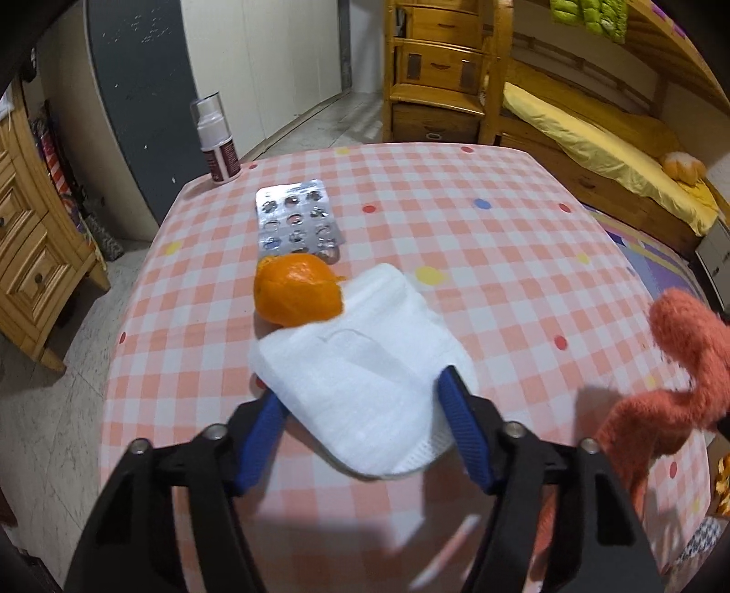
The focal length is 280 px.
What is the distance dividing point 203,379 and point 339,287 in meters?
0.085

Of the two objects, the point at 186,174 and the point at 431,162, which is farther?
the point at 186,174

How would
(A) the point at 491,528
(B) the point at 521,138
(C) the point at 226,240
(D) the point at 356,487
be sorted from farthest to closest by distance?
(B) the point at 521,138 → (C) the point at 226,240 → (D) the point at 356,487 → (A) the point at 491,528

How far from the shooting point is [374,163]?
0.798 feet

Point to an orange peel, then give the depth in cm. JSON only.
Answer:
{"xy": [297, 291], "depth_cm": 11.6}

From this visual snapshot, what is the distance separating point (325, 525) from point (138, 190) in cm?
100.0

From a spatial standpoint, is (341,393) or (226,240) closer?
(341,393)

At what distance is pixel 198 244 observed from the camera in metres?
0.186

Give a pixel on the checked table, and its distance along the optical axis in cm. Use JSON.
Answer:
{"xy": [456, 205], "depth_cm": 20.1}

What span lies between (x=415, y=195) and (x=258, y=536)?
0.240 m

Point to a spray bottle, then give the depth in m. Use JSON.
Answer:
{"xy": [217, 141], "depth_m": 0.203}

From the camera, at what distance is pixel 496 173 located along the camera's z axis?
239 millimetres

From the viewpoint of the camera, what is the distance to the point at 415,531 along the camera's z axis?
0.279 feet

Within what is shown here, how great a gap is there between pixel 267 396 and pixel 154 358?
0.094 meters

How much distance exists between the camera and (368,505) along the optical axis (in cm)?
9.3

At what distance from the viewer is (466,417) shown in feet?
0.273

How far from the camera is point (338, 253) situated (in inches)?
6.73

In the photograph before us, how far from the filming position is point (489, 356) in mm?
129

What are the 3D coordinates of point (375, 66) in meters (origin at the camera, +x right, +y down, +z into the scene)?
(0.099, -2.090, 1.758)

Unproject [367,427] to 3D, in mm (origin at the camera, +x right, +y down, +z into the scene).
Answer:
(1, 45, 100)

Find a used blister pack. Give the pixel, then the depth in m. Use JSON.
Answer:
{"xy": [297, 223], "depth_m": 0.189}
